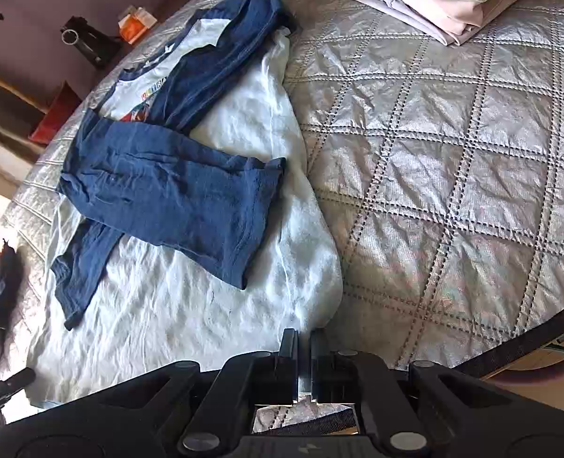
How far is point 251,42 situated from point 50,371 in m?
0.422

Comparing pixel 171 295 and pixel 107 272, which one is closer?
pixel 171 295

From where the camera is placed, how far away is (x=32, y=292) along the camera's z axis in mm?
432

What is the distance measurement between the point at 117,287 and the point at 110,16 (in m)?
1.420

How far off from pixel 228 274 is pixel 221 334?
0.040 meters

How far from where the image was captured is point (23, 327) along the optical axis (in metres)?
0.419

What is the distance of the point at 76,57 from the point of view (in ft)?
4.024

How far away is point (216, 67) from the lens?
328 millimetres

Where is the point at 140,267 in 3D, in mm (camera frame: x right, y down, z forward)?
(-123, 32, 286)

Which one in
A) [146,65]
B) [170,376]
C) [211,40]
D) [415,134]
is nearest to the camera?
[170,376]

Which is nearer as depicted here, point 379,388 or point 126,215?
point 379,388

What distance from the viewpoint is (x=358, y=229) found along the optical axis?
0.650 feet

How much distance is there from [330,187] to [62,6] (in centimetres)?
154.9

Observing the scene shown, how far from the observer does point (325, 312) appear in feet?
0.557

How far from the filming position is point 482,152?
0.174 m

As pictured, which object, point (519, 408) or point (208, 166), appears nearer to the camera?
point (519, 408)

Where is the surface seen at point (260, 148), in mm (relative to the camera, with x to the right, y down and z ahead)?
(-17, -61, 262)

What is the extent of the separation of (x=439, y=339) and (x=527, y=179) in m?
0.099

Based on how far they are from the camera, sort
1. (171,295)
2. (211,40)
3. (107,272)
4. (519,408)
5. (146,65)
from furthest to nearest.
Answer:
(146,65)
(211,40)
(107,272)
(171,295)
(519,408)

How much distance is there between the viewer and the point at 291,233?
8.17 inches

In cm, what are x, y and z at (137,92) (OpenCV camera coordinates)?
(-20.8, -19.8, 44.7)

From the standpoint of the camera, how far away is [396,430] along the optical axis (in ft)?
0.183

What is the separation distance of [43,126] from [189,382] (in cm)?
131.6
